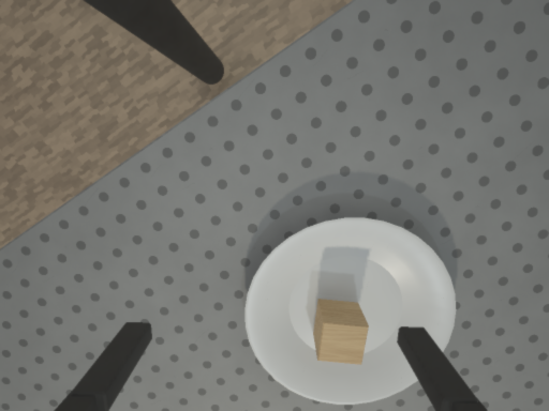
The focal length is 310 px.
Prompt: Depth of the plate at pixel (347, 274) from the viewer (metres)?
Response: 0.300

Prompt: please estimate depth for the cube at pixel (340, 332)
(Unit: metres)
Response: 0.270

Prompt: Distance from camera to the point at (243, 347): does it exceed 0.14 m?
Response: Yes.

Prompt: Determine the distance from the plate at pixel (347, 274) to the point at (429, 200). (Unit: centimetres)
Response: 10.4

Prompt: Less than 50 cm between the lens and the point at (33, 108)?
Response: No.

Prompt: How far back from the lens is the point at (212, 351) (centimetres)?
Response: 32.8

